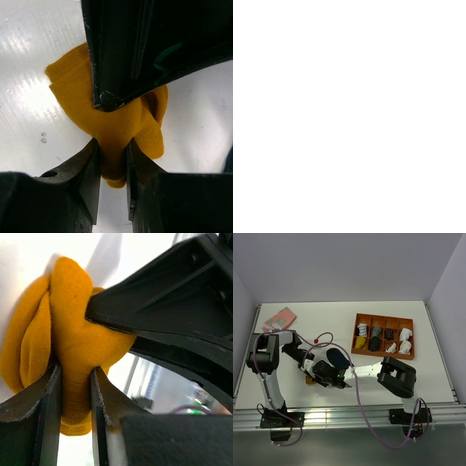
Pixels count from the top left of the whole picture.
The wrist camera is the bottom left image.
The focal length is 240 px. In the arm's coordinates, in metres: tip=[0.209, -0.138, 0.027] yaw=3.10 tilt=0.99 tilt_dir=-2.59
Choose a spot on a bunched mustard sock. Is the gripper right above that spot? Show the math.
Bunched mustard sock: pixel (75, 327)
Where the gripper would land: (49, 354)
Gap right in the image ≈ -0.009 m (measured in the arm's xy plane; from this camera angle, the point appears right of the landing spot)
Gap up in the image ≈ 0.030 m
Image right, in the arm's axes = (cos(yaw), sin(yaw)) = (cos(3.10), sin(3.10)) = (-0.999, 0.042)
Image up, in the arm's axes = (-sin(yaw), cos(yaw)) = (-0.042, -0.999)
Move = gap right × image right + gap up × image up = -0.009 × (-0.999, 0.042) + 0.030 × (-0.042, -0.999) = (0.008, -0.030) m
Target = tip + move = (0.209, -0.138) + (0.008, -0.030) = (0.217, -0.168) m
Length of the move = √(0.008² + (-0.030)²) = 0.031 m
Lined up (within 0.02 m)? 0.031 ≥ 0.02, so no
